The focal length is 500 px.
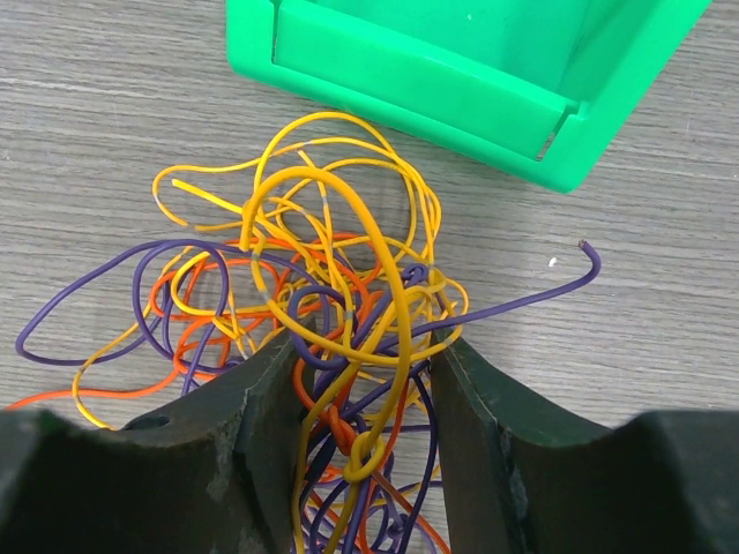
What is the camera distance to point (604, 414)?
0.19 metres

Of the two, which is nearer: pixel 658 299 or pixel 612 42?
pixel 612 42

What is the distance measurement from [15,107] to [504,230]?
7.54 inches

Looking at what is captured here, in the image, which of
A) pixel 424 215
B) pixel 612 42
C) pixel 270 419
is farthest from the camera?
pixel 424 215

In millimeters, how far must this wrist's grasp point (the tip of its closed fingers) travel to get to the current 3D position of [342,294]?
15

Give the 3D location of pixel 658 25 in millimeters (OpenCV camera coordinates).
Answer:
(71, -62, 120)

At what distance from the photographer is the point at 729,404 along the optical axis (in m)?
0.19

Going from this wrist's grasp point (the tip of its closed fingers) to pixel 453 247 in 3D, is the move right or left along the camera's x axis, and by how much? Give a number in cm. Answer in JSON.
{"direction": "right", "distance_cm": 3.1}

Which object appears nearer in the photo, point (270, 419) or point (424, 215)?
point (270, 419)

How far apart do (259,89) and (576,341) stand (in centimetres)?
15.4

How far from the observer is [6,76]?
19.2 cm

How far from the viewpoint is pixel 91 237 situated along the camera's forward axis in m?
0.19

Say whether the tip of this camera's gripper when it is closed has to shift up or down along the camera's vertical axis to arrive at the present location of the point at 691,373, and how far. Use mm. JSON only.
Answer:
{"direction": "down", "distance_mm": 20}

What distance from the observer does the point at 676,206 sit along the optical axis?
190 millimetres

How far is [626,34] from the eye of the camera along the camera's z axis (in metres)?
0.13

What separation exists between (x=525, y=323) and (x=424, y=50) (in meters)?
0.10

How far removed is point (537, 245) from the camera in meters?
0.19

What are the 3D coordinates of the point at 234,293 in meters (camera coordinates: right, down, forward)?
(-0.049, 0.006, 0.183)

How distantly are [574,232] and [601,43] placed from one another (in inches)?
2.63

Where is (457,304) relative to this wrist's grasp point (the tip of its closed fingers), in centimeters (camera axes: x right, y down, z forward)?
(3.3, -0.7, 3.7)

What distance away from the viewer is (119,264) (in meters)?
0.19

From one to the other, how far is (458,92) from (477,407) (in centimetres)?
10.2

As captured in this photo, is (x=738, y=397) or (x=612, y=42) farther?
(x=738, y=397)

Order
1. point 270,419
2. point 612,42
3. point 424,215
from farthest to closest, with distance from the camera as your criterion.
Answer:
point 424,215 > point 612,42 > point 270,419

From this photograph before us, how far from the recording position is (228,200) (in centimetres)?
19.0

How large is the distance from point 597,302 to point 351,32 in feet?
0.43

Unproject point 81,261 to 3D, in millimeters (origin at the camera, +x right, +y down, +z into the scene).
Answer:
(-108, -6, 189)
